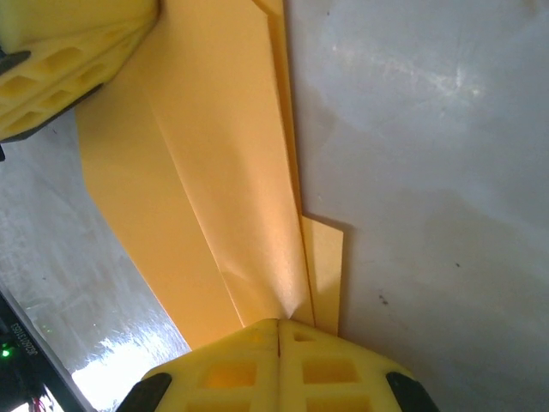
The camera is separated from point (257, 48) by 0.071 meters.
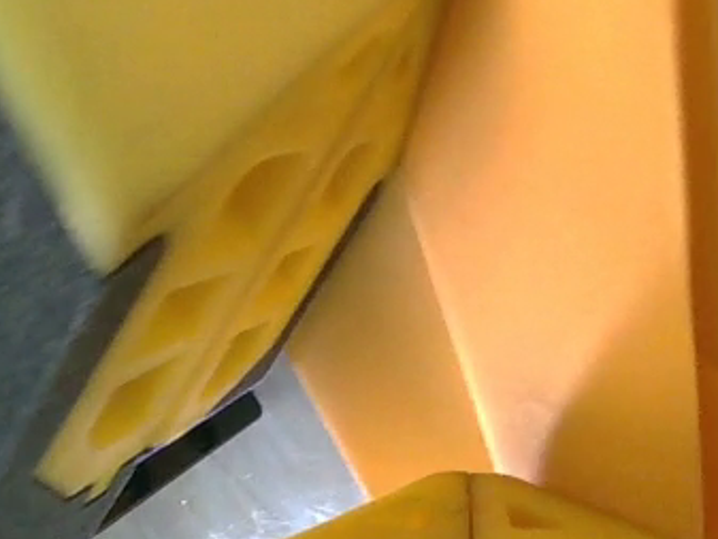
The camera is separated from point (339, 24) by 0.063 meters.
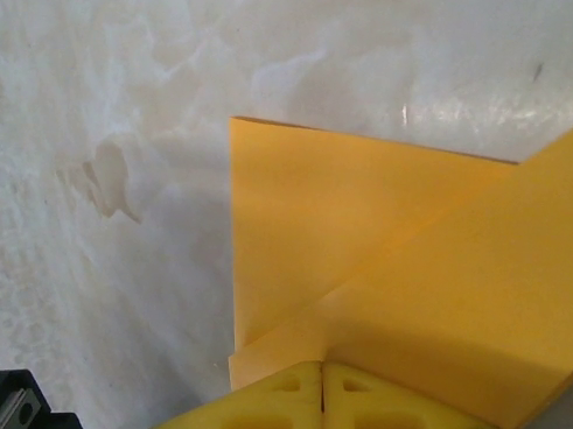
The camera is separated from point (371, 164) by 0.074 meters.
